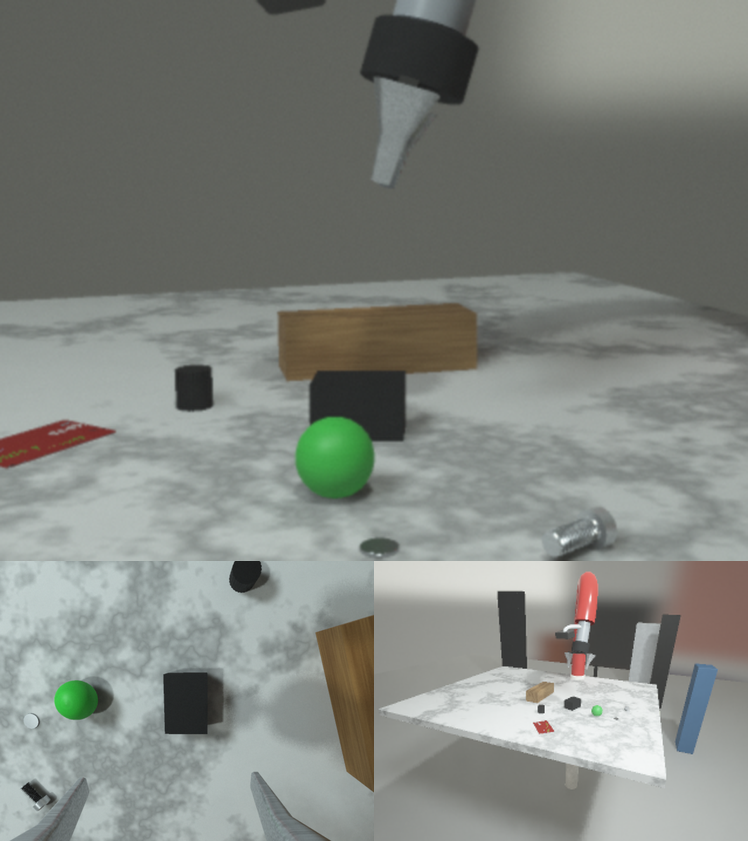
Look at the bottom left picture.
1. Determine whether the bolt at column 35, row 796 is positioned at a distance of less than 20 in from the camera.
yep
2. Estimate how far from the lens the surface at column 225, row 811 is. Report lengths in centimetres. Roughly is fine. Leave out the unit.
30
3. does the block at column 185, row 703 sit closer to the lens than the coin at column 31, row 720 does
yep
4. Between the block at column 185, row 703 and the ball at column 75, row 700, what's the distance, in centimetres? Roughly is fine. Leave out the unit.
11
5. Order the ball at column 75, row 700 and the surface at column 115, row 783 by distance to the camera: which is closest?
ball at column 75, row 700
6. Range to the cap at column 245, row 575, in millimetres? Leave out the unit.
230
